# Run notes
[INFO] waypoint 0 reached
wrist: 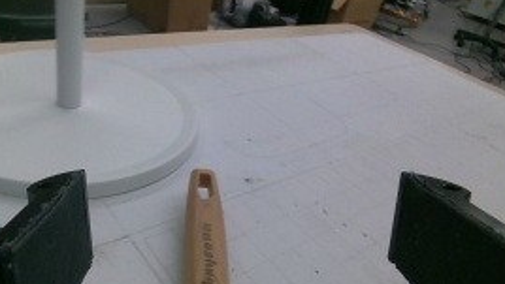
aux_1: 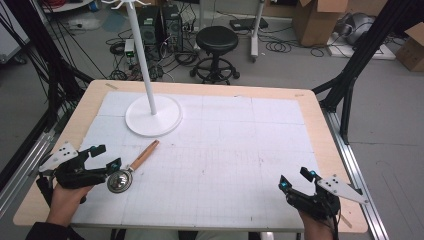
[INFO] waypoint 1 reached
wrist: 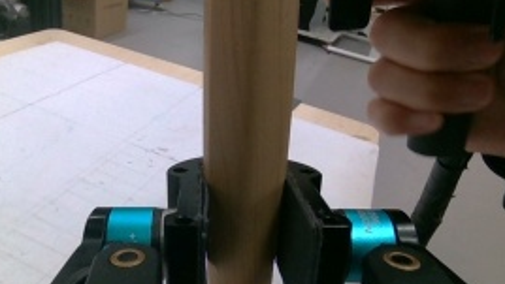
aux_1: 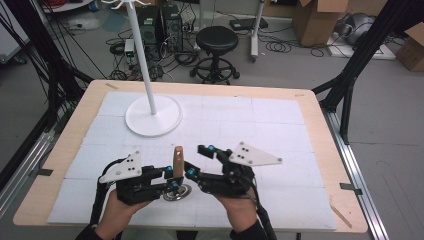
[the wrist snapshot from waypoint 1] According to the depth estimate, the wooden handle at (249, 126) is 0.088m from the camera.
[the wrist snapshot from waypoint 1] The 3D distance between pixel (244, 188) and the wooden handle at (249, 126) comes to 0.014m.
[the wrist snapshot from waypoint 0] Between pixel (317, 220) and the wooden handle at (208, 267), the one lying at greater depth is pixel (317, 220).
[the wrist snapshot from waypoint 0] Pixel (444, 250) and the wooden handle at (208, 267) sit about 0.130m from each other.
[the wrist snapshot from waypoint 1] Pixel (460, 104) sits 0.179m from the camera.
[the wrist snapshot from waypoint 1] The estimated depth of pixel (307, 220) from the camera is 0.080m.
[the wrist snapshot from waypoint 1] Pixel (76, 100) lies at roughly 0.461m from the camera.
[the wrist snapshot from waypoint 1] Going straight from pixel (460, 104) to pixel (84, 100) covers 0.403m.
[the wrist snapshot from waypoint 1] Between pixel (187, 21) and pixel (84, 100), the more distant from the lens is pixel (187, 21).
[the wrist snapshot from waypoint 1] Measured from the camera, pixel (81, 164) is 0.356m away.
